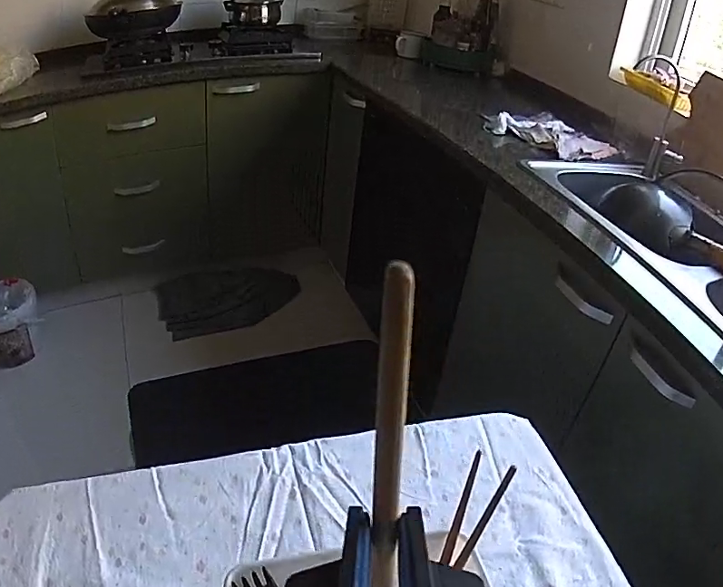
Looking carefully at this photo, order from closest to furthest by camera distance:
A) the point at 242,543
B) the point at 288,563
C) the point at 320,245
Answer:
1. the point at 288,563
2. the point at 242,543
3. the point at 320,245

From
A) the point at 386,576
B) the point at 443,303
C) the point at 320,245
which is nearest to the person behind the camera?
the point at 386,576

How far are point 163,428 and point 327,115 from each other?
3.672ft

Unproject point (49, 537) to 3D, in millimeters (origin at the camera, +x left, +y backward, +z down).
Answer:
(296, -426, 214)

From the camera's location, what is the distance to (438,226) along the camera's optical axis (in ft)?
4.127

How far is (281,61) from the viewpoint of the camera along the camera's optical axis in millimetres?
1654

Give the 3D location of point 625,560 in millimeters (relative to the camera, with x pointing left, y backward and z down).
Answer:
(-439, -769, 426)

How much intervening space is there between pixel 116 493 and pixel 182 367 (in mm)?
1229

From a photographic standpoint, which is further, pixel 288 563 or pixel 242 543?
pixel 242 543

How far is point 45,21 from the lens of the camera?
66.50 inches

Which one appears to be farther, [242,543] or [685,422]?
[685,422]

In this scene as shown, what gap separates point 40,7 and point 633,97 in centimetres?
201.7

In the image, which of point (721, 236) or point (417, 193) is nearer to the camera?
point (721, 236)

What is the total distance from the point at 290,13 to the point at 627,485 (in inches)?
81.85

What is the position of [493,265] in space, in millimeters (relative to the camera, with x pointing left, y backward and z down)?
(-256, -1077, -58)

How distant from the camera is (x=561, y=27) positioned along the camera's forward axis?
1512 mm

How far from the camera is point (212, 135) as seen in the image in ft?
5.601

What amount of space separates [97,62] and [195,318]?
97.5 cm

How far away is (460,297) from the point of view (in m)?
1.219

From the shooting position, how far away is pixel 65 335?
1732 millimetres

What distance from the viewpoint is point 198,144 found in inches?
67.32

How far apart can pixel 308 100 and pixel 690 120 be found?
1.147m

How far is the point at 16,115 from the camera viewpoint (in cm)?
138.7
